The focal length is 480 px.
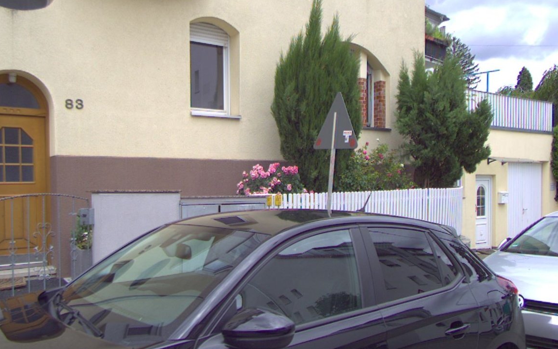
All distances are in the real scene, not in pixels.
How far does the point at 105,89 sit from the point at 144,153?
3.59 ft

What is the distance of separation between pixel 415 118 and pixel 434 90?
1.96 ft

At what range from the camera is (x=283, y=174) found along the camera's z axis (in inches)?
315

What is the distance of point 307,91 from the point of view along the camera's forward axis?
25.9ft

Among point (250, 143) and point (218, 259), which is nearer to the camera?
point (218, 259)

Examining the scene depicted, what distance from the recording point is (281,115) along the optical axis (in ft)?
26.6

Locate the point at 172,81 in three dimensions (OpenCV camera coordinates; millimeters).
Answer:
(-1749, -1455, 7673)

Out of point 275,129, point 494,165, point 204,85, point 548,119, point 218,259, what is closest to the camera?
point 218,259

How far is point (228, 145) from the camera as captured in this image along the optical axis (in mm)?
8341

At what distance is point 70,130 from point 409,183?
6.84 meters

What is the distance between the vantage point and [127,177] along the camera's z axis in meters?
7.10

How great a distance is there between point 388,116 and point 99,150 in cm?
653

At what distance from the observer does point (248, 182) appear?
765cm

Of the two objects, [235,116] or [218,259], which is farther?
[235,116]

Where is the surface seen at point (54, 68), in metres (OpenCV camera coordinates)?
(-3.19, -1.46, 6.52)

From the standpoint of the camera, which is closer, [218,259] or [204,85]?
[218,259]

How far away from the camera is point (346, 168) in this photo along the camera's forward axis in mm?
8268

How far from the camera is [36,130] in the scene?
666 centimetres

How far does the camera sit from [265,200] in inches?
256

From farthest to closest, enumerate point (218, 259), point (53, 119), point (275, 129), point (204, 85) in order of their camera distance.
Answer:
point (204, 85), point (275, 129), point (53, 119), point (218, 259)

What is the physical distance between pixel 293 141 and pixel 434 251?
17.3 ft

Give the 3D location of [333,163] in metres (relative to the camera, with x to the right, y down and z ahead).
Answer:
(0.89, -0.17, 8.09)

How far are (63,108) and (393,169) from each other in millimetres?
5865
